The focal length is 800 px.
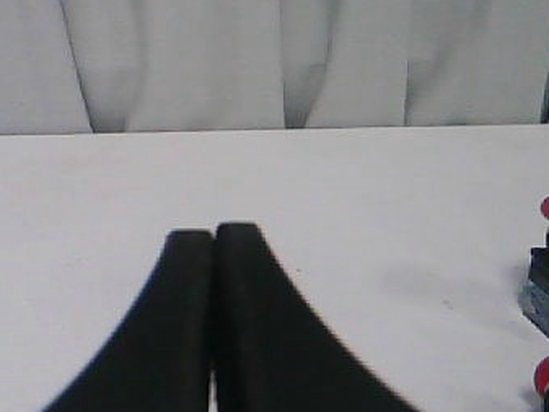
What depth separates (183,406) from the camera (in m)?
0.074

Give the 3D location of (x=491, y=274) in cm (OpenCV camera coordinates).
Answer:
(13.6, 4.2, 52.6)

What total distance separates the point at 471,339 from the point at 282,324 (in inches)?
15.75

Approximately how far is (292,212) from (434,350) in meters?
0.158

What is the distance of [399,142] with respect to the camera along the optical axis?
671 mm

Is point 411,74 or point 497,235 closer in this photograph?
point 497,235

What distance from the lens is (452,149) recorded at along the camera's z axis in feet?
2.176

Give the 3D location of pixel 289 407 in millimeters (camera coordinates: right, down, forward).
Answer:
(1, 18, 74)

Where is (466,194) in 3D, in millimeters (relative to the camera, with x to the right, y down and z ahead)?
(141, -9, 605)

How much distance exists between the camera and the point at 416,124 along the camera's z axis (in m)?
0.707

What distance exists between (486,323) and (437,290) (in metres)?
0.037

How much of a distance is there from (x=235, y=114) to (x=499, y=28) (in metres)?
0.226

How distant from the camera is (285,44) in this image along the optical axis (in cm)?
65.8

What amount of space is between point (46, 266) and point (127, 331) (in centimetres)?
44.2

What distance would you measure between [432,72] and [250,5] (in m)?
0.171

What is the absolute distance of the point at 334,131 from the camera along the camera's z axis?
0.690 meters

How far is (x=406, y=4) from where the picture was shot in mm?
627

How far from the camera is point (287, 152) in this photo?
65.5 centimetres

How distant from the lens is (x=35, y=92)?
642mm

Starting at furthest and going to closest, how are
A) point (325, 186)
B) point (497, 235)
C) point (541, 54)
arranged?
point (541, 54), point (325, 186), point (497, 235)

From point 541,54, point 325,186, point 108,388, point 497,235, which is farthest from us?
point 541,54

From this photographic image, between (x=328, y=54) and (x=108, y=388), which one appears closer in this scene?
(x=108, y=388)
